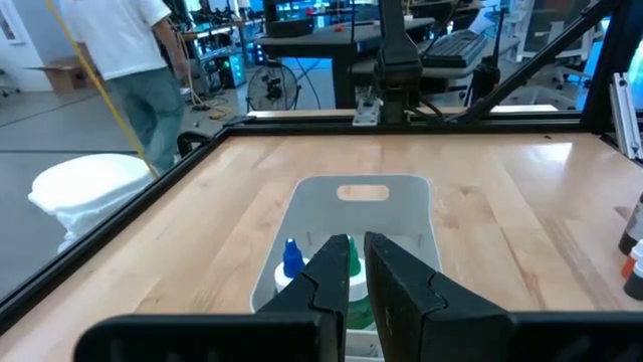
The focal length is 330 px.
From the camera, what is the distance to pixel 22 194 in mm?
2511

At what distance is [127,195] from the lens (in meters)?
1.120

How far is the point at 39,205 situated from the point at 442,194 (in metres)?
1.311

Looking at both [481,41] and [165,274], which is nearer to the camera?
[165,274]

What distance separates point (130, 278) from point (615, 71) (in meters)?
0.786

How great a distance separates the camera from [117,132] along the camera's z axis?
141.66 inches

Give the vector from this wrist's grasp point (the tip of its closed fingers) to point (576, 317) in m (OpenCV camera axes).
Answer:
(0.018, -0.004, -0.074)

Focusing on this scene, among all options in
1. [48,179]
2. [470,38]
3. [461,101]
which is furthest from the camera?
[48,179]

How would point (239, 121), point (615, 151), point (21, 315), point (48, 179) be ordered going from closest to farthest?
1. point (21, 315)
2. point (615, 151)
3. point (239, 121)
4. point (48, 179)

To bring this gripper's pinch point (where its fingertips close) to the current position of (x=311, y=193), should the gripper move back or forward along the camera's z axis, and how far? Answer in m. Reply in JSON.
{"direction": "forward", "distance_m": 0.254}

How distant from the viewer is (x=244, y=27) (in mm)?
4373

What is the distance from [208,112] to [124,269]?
12.253 feet

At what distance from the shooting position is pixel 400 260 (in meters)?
0.082

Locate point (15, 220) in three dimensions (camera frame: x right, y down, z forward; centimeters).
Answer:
(-211.2, 24.3, 221.1)

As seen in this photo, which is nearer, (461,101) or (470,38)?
(461,101)

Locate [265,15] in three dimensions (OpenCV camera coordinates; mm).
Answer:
(-210, -611, 1168)

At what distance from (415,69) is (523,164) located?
0.249 meters

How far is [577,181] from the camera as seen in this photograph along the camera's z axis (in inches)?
17.98

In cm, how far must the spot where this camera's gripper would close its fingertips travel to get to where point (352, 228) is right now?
27.6

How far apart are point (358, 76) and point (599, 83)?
0.616m

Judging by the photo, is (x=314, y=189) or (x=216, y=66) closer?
(x=314, y=189)

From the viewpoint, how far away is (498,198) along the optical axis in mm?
437

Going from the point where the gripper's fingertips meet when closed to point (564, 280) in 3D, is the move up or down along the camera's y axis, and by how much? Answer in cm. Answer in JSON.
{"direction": "down", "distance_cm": 7.2}

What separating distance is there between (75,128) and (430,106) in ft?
14.970

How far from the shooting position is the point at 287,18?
115.8cm

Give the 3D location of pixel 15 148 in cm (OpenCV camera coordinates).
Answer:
(-327.7, -39.1, 343.1)

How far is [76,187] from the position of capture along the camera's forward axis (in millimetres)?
1122
